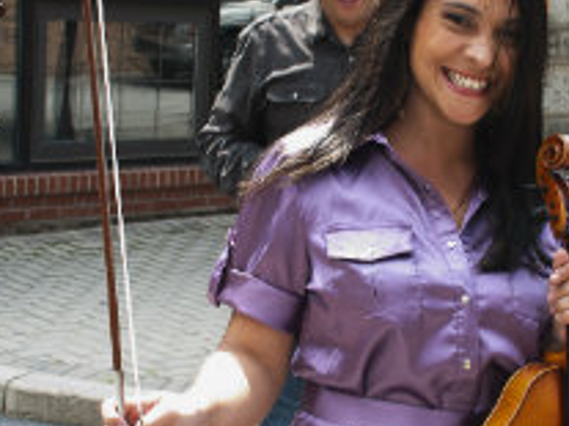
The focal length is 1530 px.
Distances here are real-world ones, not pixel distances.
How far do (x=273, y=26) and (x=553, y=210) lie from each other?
195 centimetres

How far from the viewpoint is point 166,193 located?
35.1ft

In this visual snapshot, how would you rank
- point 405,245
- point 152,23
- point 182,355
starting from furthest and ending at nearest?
point 152,23
point 182,355
point 405,245

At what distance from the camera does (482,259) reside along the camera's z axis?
2.37 metres

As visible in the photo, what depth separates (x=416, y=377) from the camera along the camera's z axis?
227 centimetres

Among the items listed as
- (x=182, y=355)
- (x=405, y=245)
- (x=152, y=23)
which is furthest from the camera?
(x=152, y=23)

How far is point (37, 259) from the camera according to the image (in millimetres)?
9277

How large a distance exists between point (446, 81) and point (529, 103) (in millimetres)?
168

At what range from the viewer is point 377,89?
8.09 ft

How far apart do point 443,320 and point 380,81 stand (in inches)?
16.6

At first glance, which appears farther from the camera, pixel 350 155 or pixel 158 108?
pixel 158 108

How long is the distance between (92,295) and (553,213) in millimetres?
6377

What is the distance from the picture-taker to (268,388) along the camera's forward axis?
95.1 inches

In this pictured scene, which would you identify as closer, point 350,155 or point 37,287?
point 350,155

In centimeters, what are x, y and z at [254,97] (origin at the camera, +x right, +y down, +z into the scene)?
(-8, -31, 414)

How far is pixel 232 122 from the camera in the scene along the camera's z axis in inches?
166

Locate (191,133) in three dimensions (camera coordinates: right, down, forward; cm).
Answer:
(-65, -56, 1084)

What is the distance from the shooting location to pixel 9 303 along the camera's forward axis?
812cm

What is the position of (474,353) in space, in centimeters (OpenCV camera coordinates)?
(29, 21, 228)

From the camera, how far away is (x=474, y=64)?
2.35 m

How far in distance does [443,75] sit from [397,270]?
321 millimetres

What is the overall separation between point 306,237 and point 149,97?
8279 millimetres
